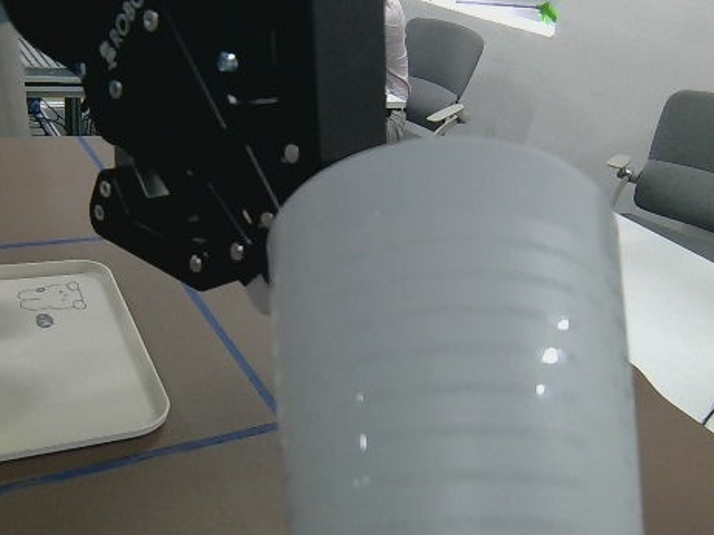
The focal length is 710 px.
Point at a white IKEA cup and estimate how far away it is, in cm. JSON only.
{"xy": [455, 374], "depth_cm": 11.5}
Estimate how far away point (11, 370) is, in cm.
64.7
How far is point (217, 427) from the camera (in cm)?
61.7
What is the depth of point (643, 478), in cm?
63.9
